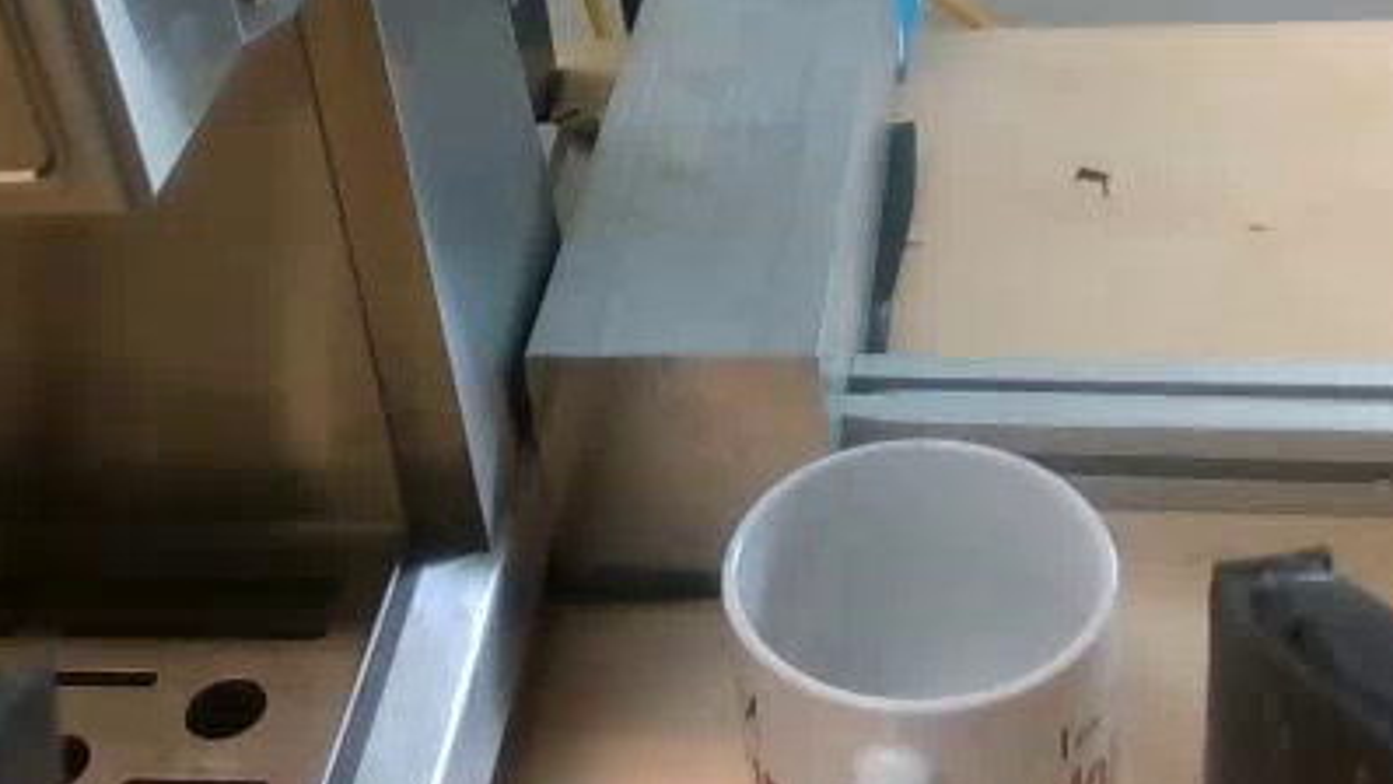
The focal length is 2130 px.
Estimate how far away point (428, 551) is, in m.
0.514
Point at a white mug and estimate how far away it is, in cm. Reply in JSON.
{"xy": [918, 596], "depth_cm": 48.3}
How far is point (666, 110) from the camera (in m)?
0.629
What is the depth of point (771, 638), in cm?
45.6
